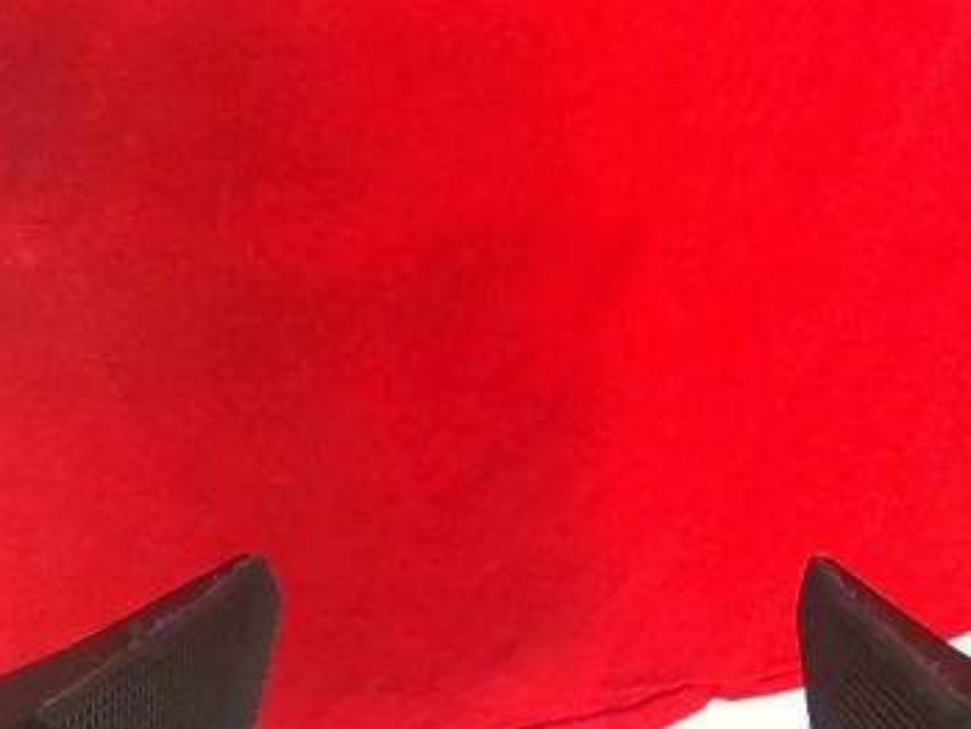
What's the approach distance from the fingertips to the red t-shirt at (546, 207)? 94 millimetres
